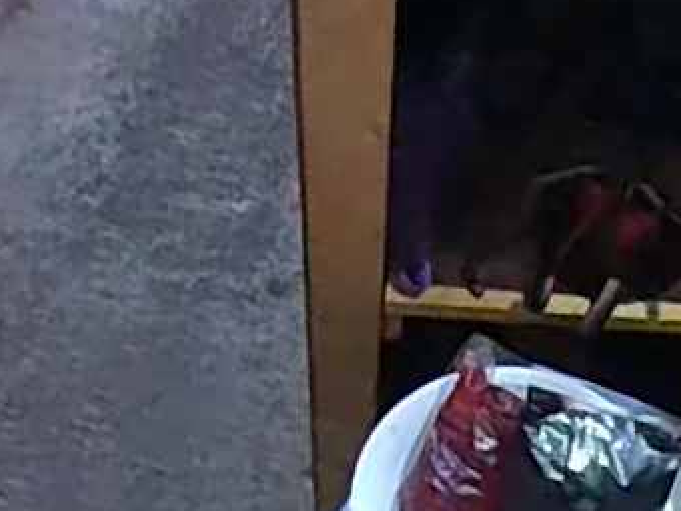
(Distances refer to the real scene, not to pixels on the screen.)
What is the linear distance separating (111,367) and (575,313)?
2.944ft

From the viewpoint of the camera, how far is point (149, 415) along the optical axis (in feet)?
4.817

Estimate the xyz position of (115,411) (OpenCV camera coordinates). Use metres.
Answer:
(-0.274, 0.191, 1.478)

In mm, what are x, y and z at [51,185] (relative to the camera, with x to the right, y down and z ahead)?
(-400, -95, 1708)

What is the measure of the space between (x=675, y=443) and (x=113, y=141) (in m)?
1.288

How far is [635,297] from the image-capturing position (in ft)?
2.475

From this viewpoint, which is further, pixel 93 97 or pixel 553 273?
pixel 93 97

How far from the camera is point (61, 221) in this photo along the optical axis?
167.2 centimetres

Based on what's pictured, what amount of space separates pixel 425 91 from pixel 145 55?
1.171 metres

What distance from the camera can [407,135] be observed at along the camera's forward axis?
29.85 inches

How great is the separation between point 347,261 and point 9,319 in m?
0.950

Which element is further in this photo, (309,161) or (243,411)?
(243,411)

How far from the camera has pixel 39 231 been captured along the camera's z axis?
165.9 centimetres

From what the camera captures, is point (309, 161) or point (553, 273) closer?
point (309, 161)

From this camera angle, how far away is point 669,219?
78.2 centimetres

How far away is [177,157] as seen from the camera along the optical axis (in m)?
1.742

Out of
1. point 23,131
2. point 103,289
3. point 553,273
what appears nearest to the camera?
point 553,273

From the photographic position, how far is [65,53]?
1.859 m

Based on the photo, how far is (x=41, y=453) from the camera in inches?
56.61

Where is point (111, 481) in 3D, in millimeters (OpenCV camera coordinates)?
(-268, 265, 1414)

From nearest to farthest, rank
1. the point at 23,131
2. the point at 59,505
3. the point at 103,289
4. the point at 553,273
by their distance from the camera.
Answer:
the point at 553,273 < the point at 59,505 < the point at 103,289 < the point at 23,131

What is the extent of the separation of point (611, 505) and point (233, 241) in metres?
1.089

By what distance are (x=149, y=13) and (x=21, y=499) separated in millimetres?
821
